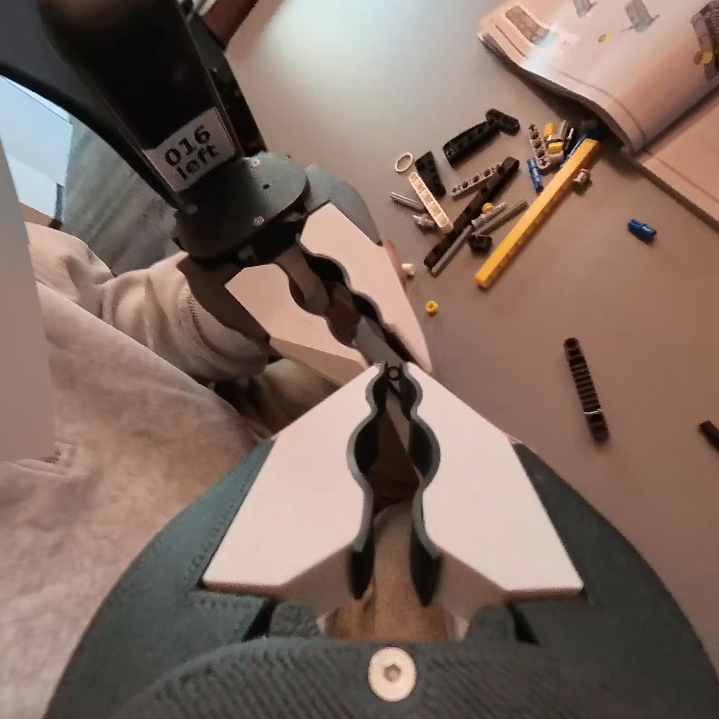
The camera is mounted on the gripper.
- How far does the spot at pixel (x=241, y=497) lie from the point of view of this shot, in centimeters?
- 7.9 cm.
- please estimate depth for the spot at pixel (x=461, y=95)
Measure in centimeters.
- 32.3 cm.
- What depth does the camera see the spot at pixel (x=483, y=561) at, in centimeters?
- 6.2 cm.
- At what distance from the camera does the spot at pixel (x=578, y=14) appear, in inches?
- 10.5 in.
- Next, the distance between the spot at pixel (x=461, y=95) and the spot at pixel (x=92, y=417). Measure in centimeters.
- 34.3 cm.
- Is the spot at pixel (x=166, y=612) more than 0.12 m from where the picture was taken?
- No.
